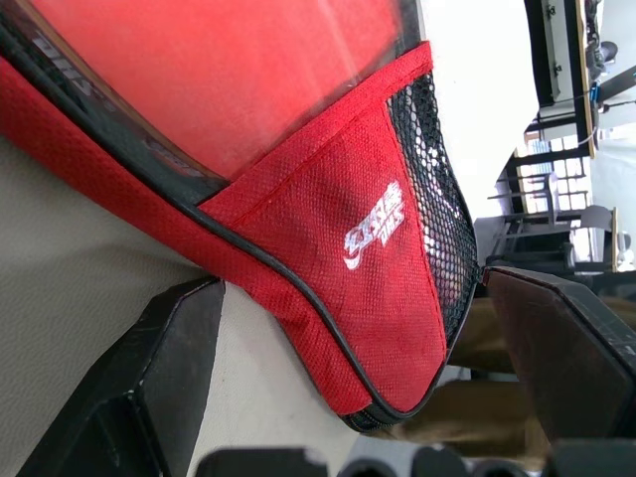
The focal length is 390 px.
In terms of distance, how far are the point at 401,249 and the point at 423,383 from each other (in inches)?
2.43

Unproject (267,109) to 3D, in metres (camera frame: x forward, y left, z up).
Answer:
(0.101, 0.013, 0.034)

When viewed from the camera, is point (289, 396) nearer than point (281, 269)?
No

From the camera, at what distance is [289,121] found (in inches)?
4.19

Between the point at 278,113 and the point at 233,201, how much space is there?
3.1 centimetres

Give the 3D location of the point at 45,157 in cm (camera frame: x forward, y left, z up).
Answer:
(6.8, 4.8, 1.5)

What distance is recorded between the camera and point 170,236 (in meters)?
0.083

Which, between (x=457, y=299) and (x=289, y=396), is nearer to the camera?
(x=289, y=396)

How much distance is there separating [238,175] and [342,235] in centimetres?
3.6

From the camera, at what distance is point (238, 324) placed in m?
0.111

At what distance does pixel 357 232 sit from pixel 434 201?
0.253 ft

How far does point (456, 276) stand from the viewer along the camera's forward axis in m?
0.200

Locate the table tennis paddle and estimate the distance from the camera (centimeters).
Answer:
(229,69), 9.2 centimeters

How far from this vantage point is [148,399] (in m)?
0.060

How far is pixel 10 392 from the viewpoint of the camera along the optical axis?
74 mm

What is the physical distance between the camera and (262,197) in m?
0.092

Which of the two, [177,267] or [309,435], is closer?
[177,267]

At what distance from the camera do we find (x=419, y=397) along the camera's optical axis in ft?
0.538
